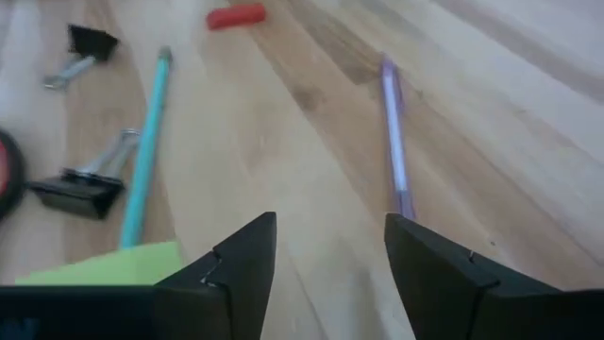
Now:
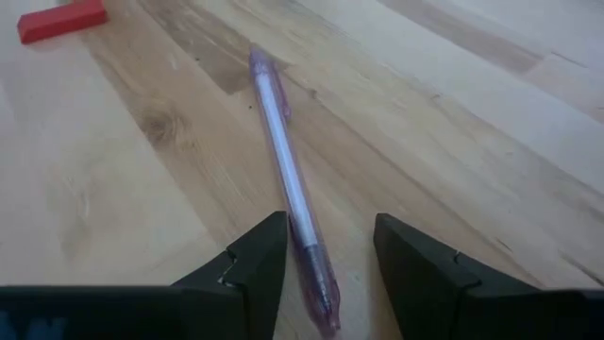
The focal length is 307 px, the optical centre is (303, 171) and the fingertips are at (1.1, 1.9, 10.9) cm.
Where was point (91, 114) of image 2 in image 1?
[259, 84]
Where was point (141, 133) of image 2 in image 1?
[293, 101]
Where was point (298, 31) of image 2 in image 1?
[408, 44]
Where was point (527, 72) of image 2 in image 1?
out of view
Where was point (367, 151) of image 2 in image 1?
[461, 141]
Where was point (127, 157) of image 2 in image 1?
[285, 114]
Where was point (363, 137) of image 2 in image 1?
[458, 130]
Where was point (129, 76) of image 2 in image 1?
[283, 61]
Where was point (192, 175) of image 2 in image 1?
[330, 133]
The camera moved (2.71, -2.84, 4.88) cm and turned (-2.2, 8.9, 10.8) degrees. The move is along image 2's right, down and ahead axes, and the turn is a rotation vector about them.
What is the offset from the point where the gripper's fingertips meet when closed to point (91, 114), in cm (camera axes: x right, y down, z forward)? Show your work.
In image 1: (259, 84)
Lens distortion: small
Without the rotation = (259, 84) rotated by (2.2, -8.9, -10.8) degrees = (190, 82)
Disparity in x = 190 - 91 = 99 px
Pixels from centre = 190 - 303 = -113 px
Depth = (focal length * move right - pixels from centre * move ahead) / disparity = (307 * 2.71 - (-113) * 4.88) / 99 = (831.97 - (-551.44)) / 99 = 1383.41 / 99 = 14.0 cm
Right of the camera = (x - centre x) * depth / focal length = (91 - 303) * 14.0 / 307 = -9.7 cm
Down from the camera = (y - centre y) * depth / focal length = (114 - 171) * 14.0 / 307 = -2.6 cm
From the fingertips = (right, down, depth) - fingertips = (-9.7, -2.6, 14.0) - (1.1, 1.9, 10.9) = (-10.8, -4.5, 3.1) cm
Is that point where the fingertips would close? no
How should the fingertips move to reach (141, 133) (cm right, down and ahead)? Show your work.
In image 1: (293, 101)
Lens distortion: small
Without the rotation = (293, 101) rotated by (2.2, -8.9, -10.8) degrees = (230, 95)
Disparity in x = 230 - 141 = 89 px
Pixels from centre = 230 - 303 = -73 px
Depth = (focal length * move right - pixels from centre * move ahead) / disparity = (307 * 2.71 - (-73) * 4.88) / 89 = (831.97 - (-356.24)) / 89 = 1188.21 / 89 = 13.4 cm
Right of the camera = (x - centre x) * depth / focal length = (141 - 303) * 13.4 / 307 = -7.1 cm
Down from the camera = (y - centre y) * depth / focal length = (133 - 171) * 13.4 / 307 = -1.7 cm
From the fingertips = (right, down, depth) - fingertips = (-7.1, -1.7, 13.4) - (1.1, 1.9, 10.9) = (-8.2, -3.6, 2.5) cm
Is that point where the fingertips would close? no
